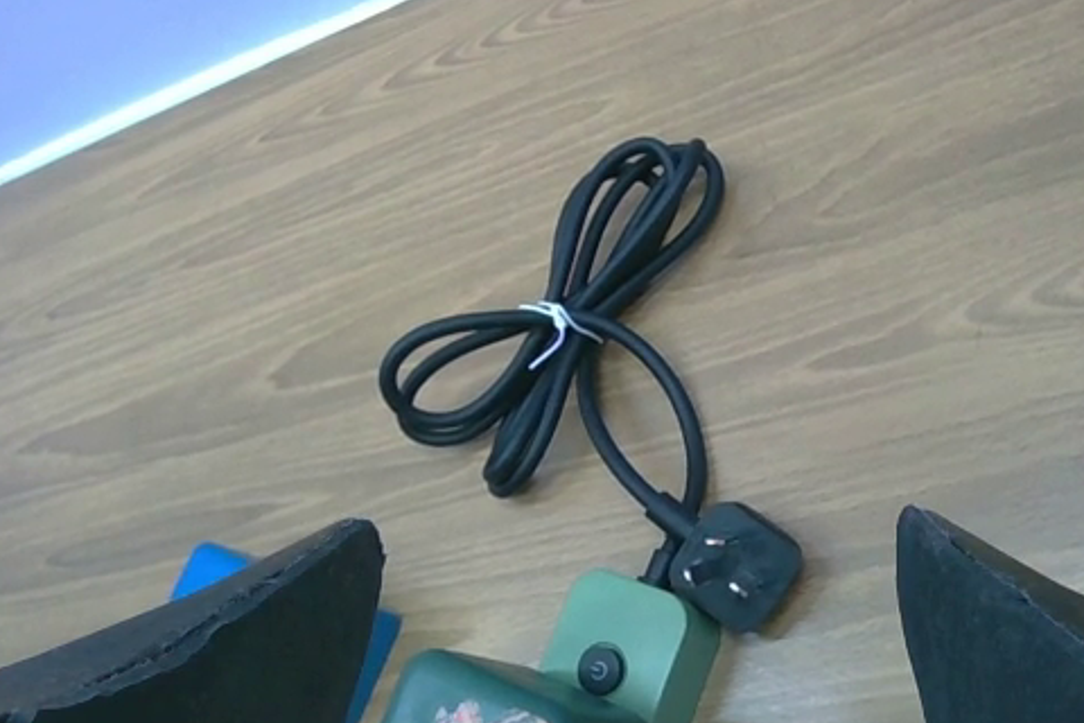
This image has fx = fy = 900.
the plug located at column 739, row 561 camera depth: 11 inches
